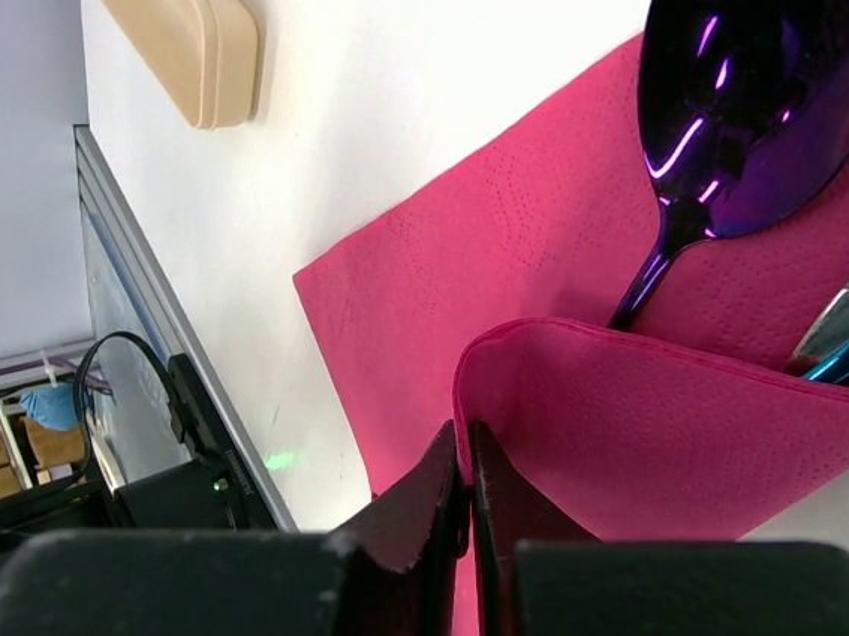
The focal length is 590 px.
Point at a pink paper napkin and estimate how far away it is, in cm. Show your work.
Location: (667, 430)
Endpoints: (512, 127), (760, 521)
Size in the image = sqrt((760 - 512)^2 + (521 - 127)^2) = 466 px
True size: about 10.3 cm
Depth = focal length * true size / size in the image = 590 * 10.3 / 466 = 13.0 cm
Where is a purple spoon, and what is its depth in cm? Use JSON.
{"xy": [762, 93], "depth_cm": 8.6}
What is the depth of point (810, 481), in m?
0.108
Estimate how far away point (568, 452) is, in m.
0.150
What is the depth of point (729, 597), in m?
0.031
